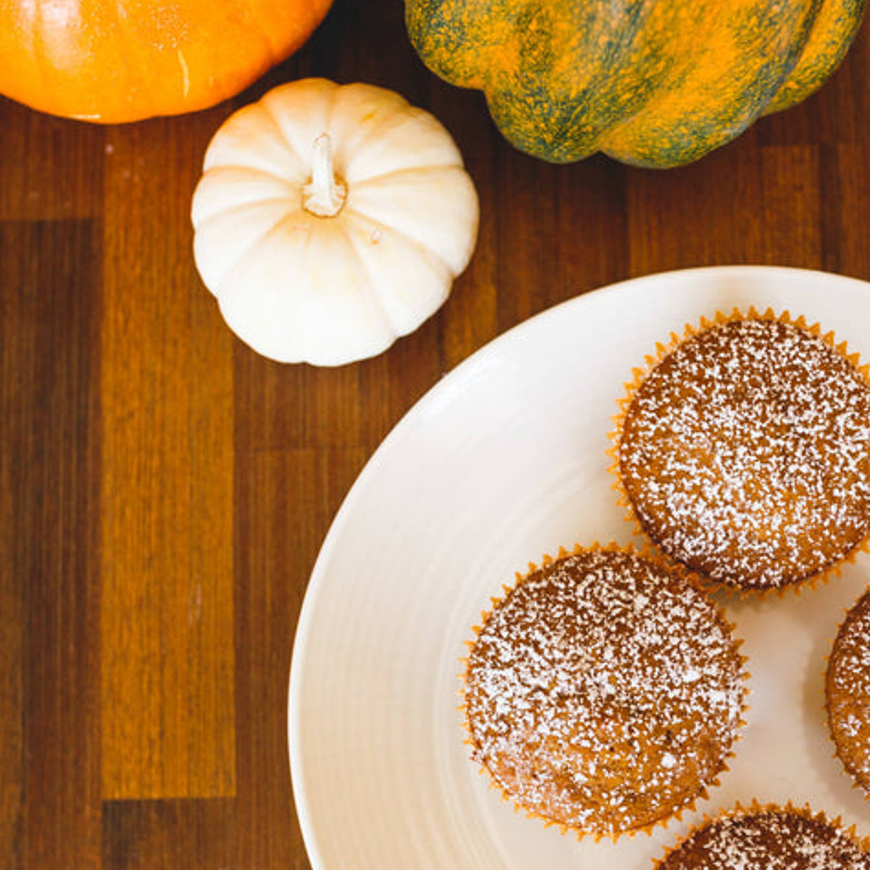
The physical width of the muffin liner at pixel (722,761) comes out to 70 millimetres.
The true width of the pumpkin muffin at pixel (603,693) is 68 millimetres.
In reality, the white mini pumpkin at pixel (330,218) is 73 millimetres wide.
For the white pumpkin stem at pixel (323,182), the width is 10 millimetres.
